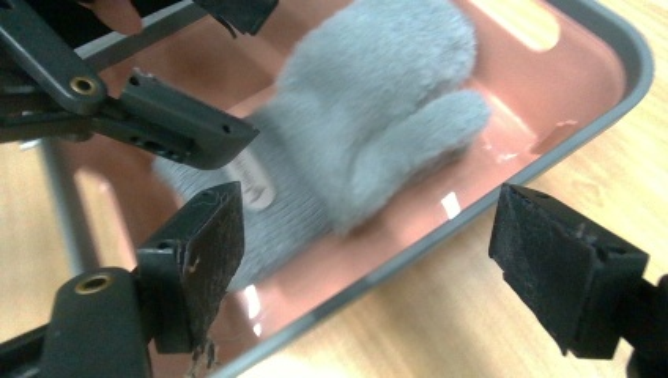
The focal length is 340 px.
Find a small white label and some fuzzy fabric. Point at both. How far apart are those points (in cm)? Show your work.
Small white label: pixel (246, 172), depth ≈ 17.1 cm
Fuzzy fabric: pixel (369, 114), depth ≈ 18.1 cm
Difference across the image ≈ 7.0 cm
Depth difference = 18.1 - 17.1 = 1.0 cm
Straight-line distance = sqrt(difference across the image^2 + depth difference^2) = sqrt(7.0^2 + 1.0^2) = 7.1 cm
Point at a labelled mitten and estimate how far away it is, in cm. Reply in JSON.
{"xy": [285, 219], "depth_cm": 16.7}
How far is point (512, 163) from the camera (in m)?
0.228
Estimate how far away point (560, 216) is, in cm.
7.4
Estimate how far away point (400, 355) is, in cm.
19.4
